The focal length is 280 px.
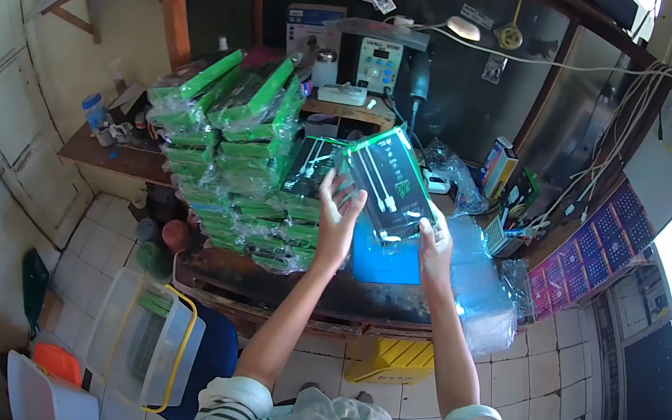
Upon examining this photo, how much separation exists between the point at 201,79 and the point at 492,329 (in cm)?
78.4

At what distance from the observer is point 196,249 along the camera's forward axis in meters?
0.624

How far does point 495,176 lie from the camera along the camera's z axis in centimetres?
76.4

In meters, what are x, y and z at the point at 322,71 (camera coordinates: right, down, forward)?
(-0.029, -0.288, 0.520)

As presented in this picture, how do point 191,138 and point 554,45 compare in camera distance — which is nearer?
point 191,138

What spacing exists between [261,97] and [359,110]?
21.5cm

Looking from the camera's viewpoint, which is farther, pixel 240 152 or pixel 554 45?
pixel 554 45

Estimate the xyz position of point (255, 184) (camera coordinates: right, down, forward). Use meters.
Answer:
(-0.133, -0.040, 0.441)

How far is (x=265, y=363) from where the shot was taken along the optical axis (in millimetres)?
338

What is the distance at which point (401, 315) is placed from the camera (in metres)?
0.573

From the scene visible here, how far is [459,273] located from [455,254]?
59 mm

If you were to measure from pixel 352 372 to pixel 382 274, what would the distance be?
27.67 inches

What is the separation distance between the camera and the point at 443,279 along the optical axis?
37.6cm

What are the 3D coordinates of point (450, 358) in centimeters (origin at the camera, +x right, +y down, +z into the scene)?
(16.8, 23.0, 34.4)

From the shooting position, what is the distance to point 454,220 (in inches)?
27.99

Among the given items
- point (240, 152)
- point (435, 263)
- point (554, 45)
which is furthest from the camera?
point (554, 45)

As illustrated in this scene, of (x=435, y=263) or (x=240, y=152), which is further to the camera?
(x=240, y=152)

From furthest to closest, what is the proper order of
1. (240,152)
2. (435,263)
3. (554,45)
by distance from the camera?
1. (554,45)
2. (240,152)
3. (435,263)

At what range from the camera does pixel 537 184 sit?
0.641 m

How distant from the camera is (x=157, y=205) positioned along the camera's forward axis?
1311mm

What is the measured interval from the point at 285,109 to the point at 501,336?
2.270 feet

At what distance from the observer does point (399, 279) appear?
0.628 metres

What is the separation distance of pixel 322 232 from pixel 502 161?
0.639 metres
